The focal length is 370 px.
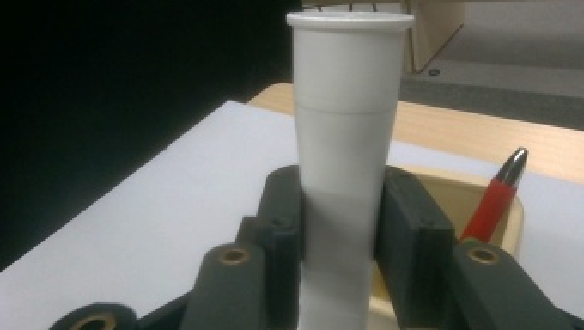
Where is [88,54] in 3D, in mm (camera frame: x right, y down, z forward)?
(-409, -223, 766)

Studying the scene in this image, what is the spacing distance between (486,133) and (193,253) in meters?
0.329

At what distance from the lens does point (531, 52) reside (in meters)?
1.700

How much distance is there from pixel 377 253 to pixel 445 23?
81.55 inches

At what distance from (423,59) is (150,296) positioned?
1.755 metres

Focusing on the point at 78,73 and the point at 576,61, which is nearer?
the point at 78,73

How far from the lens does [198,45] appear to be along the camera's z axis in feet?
3.183

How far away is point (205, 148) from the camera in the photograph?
19.04 inches

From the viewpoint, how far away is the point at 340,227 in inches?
3.45

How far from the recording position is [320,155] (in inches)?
3.22

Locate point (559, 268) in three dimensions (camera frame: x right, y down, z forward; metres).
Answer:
(0.181, 0.071, 0.244)

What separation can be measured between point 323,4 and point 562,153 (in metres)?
1.550

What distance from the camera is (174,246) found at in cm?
36.5

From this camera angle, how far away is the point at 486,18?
2075mm

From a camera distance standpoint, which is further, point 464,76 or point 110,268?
point 464,76

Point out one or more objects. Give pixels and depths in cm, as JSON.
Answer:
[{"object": "red pen", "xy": [493, 198], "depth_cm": 16.1}, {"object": "white tube", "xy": [346, 171], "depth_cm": 8.1}, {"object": "cream holder cup", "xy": [452, 191], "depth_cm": 19.0}]

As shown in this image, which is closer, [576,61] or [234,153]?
[234,153]

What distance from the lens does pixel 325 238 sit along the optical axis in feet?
0.293
